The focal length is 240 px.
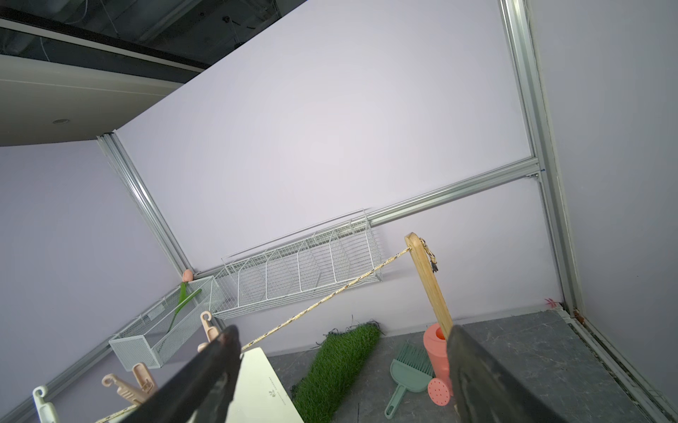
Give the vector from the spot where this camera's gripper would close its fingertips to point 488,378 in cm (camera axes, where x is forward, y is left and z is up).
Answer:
(-2.3, -4.5, 0.1)

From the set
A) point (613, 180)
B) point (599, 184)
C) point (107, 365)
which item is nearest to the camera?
point (613, 180)

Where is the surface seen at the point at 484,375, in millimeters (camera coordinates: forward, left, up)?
(75, -45, -50)

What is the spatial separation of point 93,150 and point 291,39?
2.510 ft

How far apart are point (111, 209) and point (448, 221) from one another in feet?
3.495

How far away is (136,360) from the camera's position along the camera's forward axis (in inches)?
26.12

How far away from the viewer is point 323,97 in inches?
24.74

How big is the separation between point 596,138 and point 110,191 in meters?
1.286

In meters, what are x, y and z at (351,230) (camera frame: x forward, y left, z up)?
(0.708, -0.033, -0.069)

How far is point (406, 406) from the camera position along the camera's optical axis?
0.582m

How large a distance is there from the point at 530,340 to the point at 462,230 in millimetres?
301

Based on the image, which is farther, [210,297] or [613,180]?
[210,297]

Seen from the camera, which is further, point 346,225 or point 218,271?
point 218,271

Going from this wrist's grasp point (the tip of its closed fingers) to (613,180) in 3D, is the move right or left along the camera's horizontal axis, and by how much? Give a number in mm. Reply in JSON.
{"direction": "right", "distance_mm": 461}

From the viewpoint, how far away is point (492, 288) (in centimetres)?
67.0

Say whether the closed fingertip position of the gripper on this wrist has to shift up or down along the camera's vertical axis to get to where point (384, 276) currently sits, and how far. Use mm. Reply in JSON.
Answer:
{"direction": "down", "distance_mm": 156}

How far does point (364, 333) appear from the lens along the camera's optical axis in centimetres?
77.9

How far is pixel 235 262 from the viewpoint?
85.6 centimetres

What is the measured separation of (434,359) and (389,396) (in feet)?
0.567

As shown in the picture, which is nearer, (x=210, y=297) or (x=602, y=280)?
(x=602, y=280)

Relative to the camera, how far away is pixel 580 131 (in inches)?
17.28

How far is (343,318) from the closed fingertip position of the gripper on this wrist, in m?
0.795

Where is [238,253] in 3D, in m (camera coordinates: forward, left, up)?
(0.854, 0.370, -0.160)

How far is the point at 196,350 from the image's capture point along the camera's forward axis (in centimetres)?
88.8

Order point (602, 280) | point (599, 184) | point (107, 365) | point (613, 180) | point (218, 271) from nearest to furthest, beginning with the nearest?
point (613, 180), point (599, 184), point (602, 280), point (107, 365), point (218, 271)

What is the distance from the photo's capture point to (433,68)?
54.9cm

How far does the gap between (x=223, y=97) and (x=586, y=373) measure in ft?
3.573
